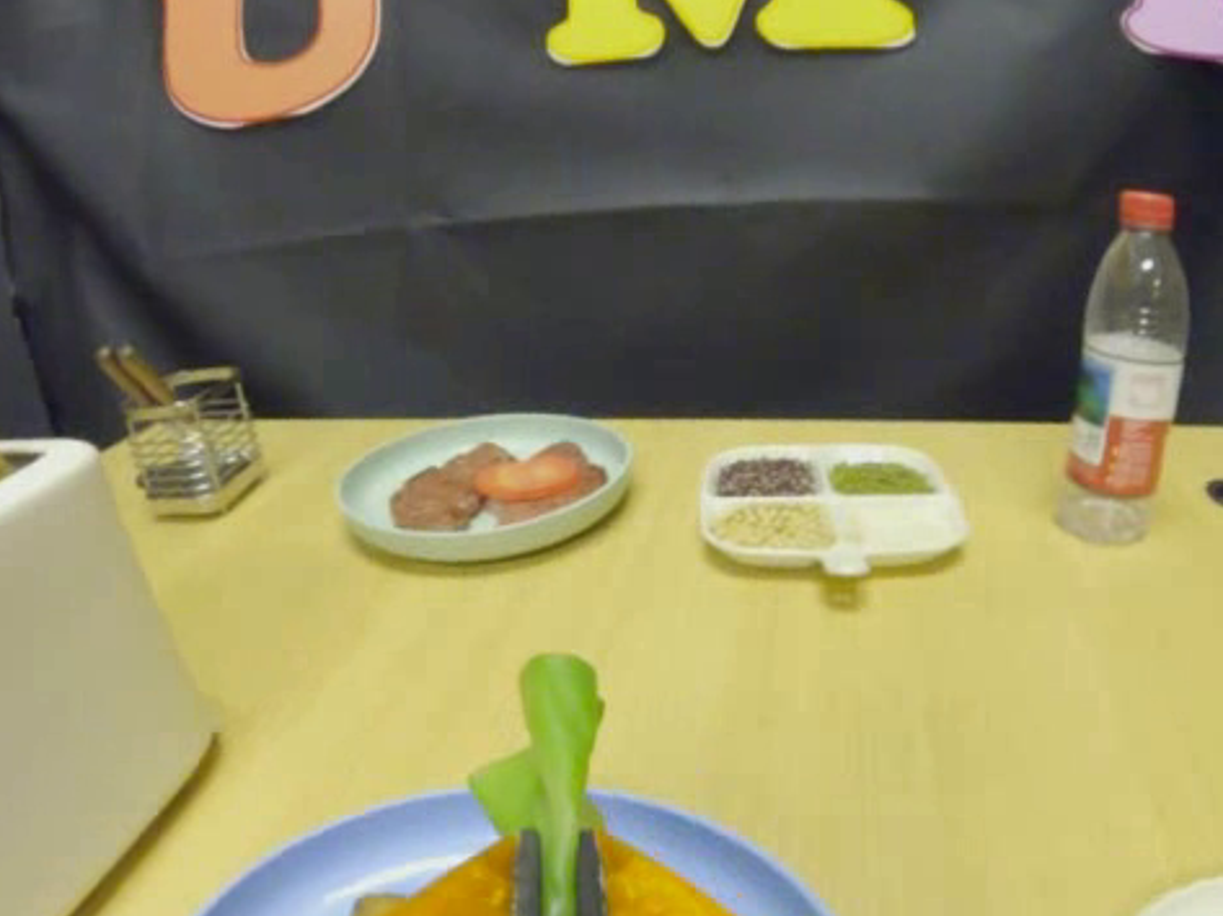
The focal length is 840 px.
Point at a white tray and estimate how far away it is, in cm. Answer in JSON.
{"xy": [898, 531], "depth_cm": 47.5}
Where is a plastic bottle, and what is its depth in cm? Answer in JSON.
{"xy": [1141, 298], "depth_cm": 39.4}
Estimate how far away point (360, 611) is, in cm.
46.7
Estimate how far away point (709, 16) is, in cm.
68.3
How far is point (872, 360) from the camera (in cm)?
78.5
